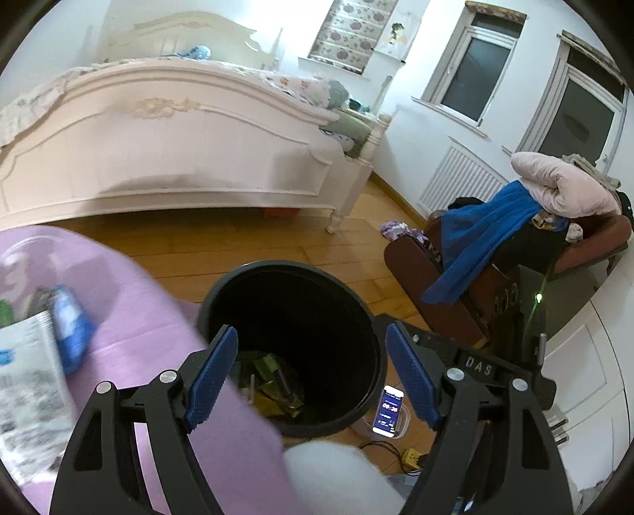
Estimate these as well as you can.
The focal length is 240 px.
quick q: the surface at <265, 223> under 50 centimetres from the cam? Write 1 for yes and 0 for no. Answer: 0
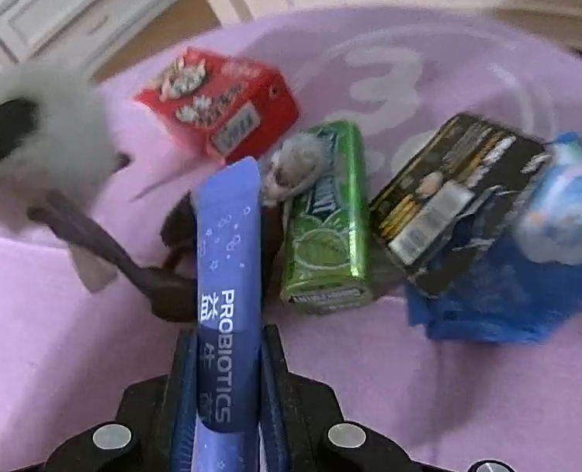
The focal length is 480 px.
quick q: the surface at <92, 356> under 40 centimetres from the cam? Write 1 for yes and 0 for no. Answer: 1
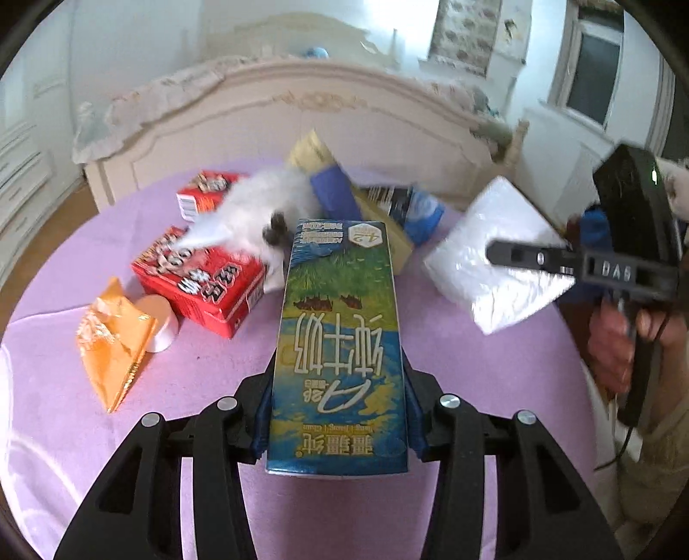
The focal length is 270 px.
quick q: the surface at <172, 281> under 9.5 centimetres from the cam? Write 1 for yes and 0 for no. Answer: 0
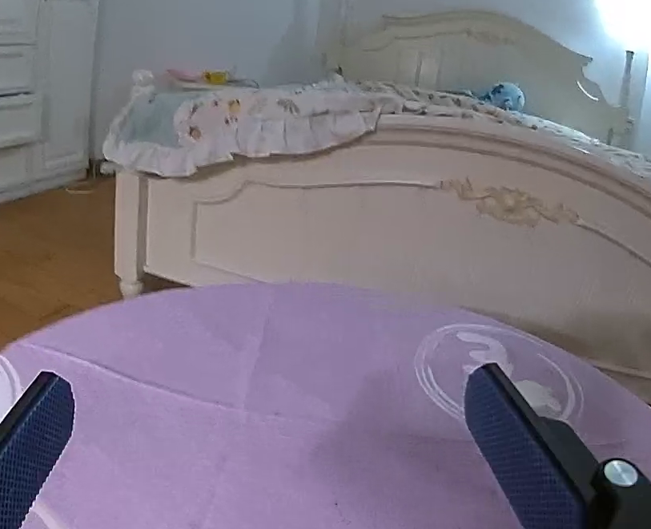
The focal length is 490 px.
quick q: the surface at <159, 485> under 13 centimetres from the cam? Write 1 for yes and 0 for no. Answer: 0
